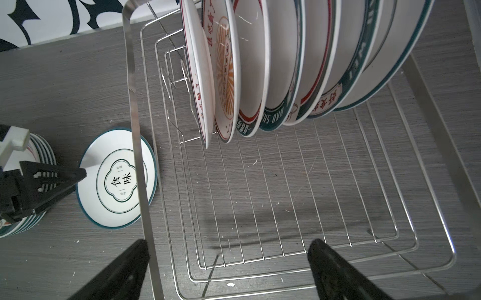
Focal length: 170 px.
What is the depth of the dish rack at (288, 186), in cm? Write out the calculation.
Physical size ≈ 43.0 cm
Opposite edges: (154, 151), (416, 145)
Size in pixels = √((416 - 154)² + (151 - 145)²) = 262 px
Distance = focal length × physical size / size in pixels = 170 × 43.0 / 262 = 27.9 cm
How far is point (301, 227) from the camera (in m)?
0.262
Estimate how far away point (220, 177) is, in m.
0.298
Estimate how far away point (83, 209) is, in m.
0.329
